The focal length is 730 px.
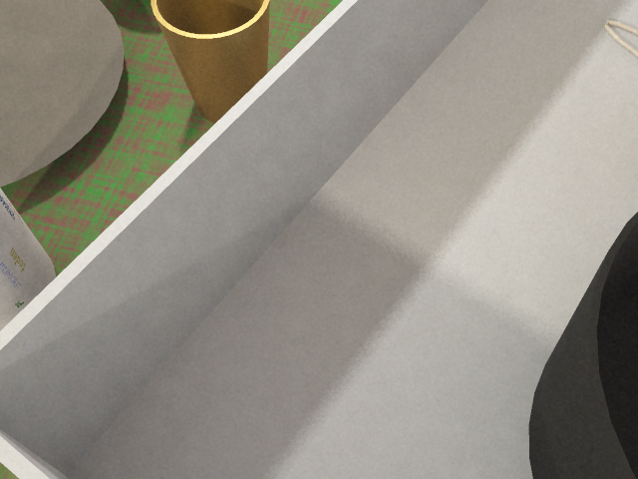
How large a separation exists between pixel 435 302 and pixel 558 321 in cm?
6.7

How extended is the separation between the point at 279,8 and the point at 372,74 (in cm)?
14.3

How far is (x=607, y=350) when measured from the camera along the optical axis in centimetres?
37.5

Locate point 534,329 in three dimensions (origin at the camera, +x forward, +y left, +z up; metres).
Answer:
(0.387, -0.116, -0.048)

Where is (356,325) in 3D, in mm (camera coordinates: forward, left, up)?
(392, -20, -46)

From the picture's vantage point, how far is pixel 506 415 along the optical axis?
0.36 m

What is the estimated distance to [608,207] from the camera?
425mm

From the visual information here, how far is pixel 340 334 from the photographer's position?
390 mm

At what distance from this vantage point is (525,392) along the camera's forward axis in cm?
37.0

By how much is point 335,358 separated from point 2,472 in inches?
6.76

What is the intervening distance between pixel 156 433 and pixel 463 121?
26.1cm

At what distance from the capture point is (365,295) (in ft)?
1.31

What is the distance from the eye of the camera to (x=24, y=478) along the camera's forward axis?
24.1 centimetres

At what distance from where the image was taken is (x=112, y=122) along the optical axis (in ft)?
1.55

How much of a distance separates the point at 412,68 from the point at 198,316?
0.21 metres

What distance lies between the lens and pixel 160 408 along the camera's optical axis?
1.222 ft

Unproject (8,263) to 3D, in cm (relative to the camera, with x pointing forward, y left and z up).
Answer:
(34.8, 14.5, -1.1)
